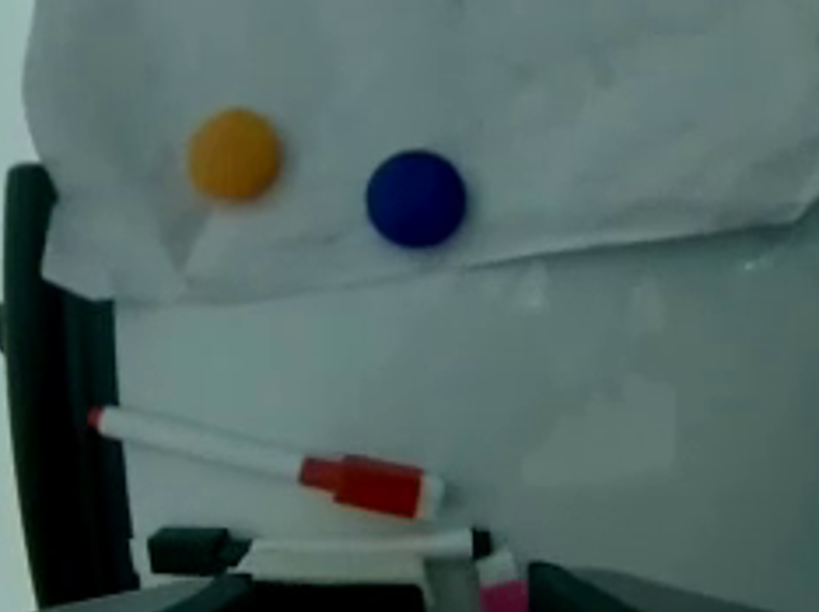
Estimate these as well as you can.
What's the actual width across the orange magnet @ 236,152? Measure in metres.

0.031 metres

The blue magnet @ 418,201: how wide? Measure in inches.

1.2 inches

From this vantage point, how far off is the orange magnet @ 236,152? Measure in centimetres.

15.8 centimetres

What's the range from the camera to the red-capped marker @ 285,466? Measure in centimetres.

16.1 centimetres

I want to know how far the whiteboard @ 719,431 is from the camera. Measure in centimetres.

15.0 centimetres

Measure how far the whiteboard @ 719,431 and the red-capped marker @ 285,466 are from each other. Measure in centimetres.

13.9 centimetres

